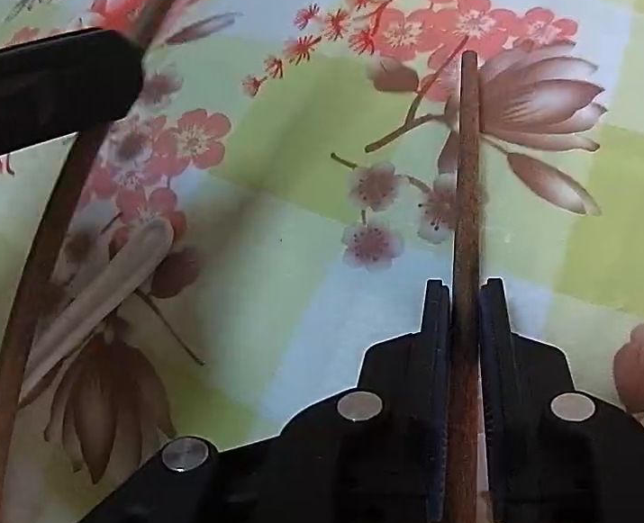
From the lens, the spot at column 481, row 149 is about 15.3cm away.
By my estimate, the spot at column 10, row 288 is 18.4cm from the camera.
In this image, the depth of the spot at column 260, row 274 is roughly 15.6cm.
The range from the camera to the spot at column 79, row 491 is 14.4cm.
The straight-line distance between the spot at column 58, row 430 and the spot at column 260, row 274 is 8.4cm.
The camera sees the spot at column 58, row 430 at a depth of 15.4cm.
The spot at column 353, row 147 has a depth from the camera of 16.6cm.
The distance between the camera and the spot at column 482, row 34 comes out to 17.2cm.
